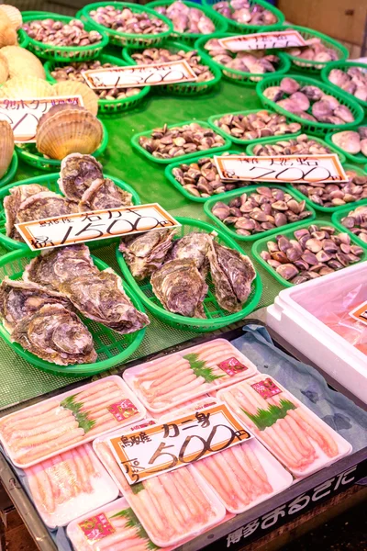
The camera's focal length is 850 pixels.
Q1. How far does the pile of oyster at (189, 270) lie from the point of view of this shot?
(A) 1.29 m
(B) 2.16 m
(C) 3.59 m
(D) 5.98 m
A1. (A)

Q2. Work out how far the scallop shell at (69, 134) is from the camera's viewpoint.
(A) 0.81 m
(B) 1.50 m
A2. (B)

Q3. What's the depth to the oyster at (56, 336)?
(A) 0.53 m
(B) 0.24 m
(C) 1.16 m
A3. (C)

